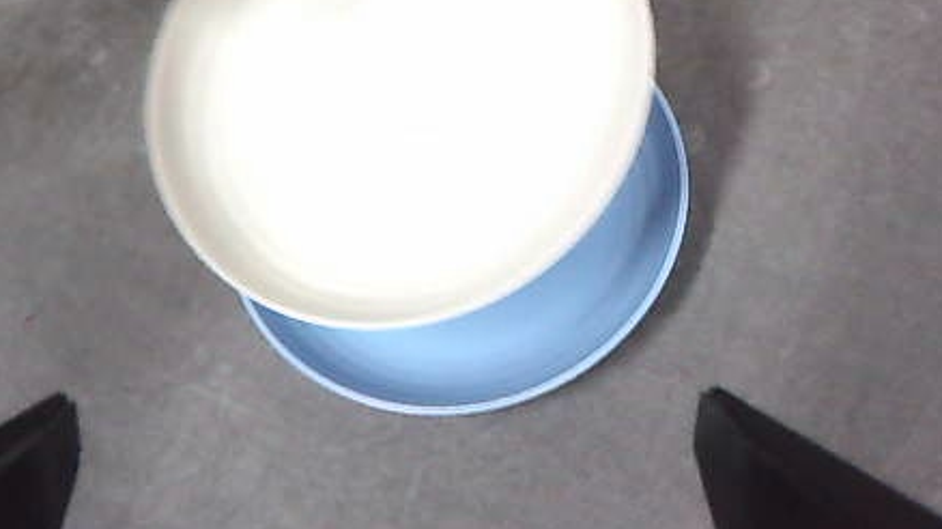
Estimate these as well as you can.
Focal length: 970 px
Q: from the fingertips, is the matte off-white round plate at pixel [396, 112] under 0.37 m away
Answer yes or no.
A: yes
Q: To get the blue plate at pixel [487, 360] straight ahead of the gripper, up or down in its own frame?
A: down
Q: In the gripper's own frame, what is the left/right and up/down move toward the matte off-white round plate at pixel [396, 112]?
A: right by 0.003 m, down by 0.037 m
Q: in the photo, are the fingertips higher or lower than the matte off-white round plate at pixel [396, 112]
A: lower
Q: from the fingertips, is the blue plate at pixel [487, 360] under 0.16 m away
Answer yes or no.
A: no
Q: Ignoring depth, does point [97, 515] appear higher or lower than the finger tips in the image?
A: lower
